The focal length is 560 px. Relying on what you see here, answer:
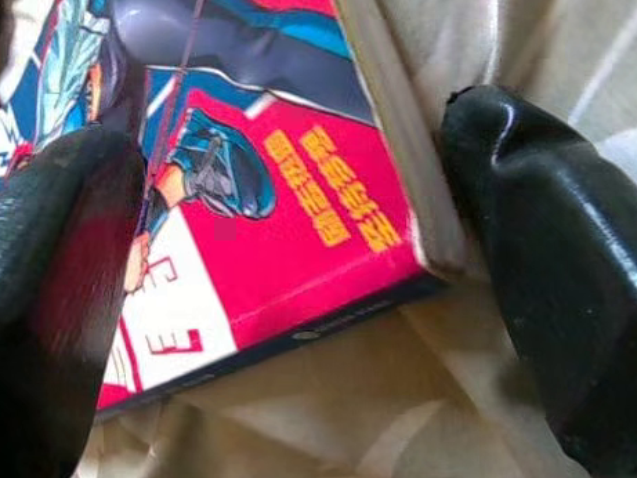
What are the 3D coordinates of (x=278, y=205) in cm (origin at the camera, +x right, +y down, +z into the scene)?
(-0.8, -0.7, 10.5)

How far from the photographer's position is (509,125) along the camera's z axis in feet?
0.248

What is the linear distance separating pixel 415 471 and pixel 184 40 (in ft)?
0.356

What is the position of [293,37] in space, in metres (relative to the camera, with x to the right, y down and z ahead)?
(-0.005, -0.039, 0.104)

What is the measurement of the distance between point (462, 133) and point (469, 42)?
0.090 feet

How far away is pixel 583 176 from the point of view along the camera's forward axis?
66 mm

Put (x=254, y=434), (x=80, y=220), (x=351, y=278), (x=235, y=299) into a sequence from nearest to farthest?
(x=80, y=220)
(x=351, y=278)
(x=235, y=299)
(x=254, y=434)

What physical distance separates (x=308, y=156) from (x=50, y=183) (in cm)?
4.7

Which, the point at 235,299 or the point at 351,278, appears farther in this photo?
the point at 235,299

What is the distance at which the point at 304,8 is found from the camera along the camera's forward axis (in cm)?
10.1

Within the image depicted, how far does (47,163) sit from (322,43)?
0.173ft

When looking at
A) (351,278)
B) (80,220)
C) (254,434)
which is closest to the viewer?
(80,220)

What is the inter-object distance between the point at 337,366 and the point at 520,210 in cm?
5.8

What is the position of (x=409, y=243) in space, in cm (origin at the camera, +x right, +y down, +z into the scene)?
(1.3, 0.1, 8.4)

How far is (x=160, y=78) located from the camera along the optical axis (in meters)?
0.138

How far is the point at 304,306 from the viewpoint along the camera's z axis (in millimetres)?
98

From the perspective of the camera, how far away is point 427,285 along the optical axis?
0.277 ft

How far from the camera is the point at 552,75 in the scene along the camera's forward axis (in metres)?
0.094

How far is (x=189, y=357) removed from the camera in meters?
0.122

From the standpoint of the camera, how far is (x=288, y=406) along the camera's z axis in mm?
124

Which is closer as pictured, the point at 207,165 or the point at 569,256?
the point at 569,256

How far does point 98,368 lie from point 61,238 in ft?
0.076

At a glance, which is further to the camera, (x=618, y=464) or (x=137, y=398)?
(x=137, y=398)
